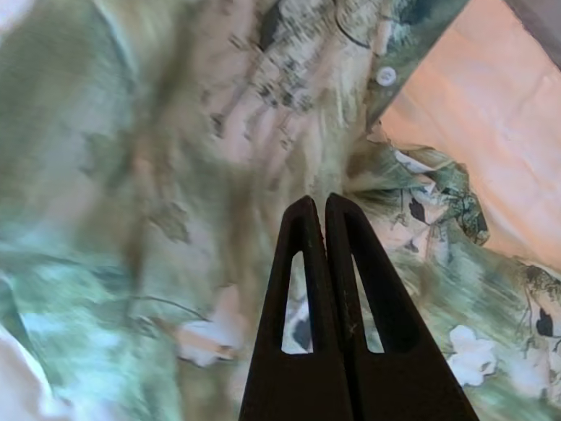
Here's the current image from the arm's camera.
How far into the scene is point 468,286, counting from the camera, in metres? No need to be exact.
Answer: ~0.37 m.
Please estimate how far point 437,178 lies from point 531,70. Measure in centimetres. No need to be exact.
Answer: ~21 cm.
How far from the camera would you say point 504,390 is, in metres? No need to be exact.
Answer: ~0.35 m.
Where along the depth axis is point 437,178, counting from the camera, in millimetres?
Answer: ~392 mm.
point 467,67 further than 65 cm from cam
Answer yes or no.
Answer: No.
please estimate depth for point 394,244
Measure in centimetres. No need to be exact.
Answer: ~37 cm.
